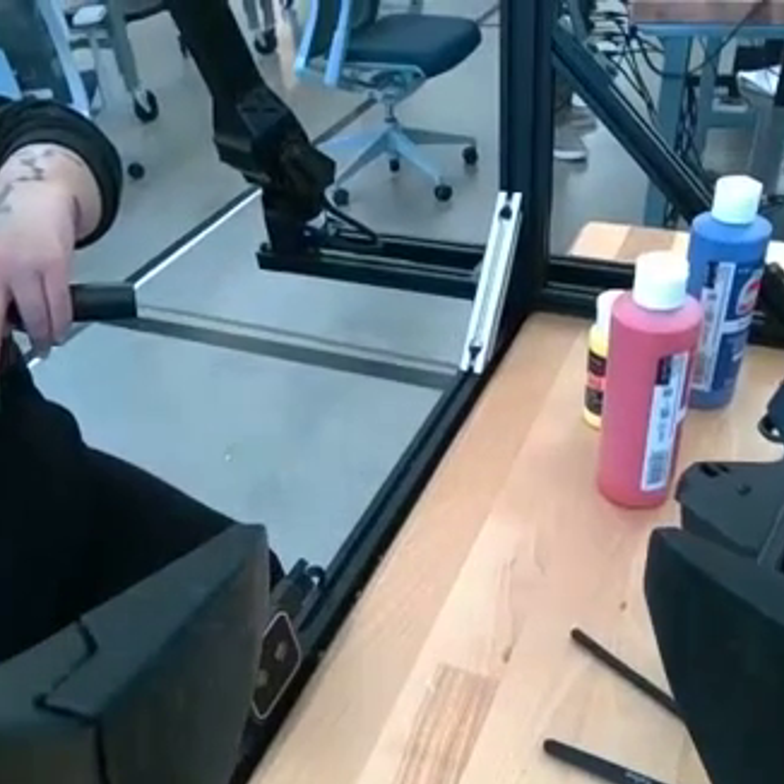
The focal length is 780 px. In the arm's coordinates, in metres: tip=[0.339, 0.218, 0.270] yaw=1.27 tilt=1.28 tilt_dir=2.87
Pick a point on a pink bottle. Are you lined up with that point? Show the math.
Pink bottle: pixel (655, 316)
Where the gripper would land, going straight down: below the picture
Error right in the picture ≈ 0.117 m
Error up in the picture ≈ 0.299 m
Picture right, in the arm's axes = (cos(yaw), sin(yaw)) = (cos(1.27), sin(1.27)) = (0.296, 0.955)
Picture up, in the arm's axes = (-sin(yaw), cos(yaw)) = (-0.955, 0.296)
Move = error right × picture right + error up × picture up = 0.117 × (0.296, 0.955) + 0.299 × (-0.955, 0.296) = (-0.251, 0.200) m
Target = tip + move = (0.339, 0.218) + (-0.251, 0.200) = (0.088, 0.418) m
Length of the move = √((-0.251)² + 0.200²) = 0.321 m
Lined up (within 0.02 m)? 0.321 ≥ 0.02, so no
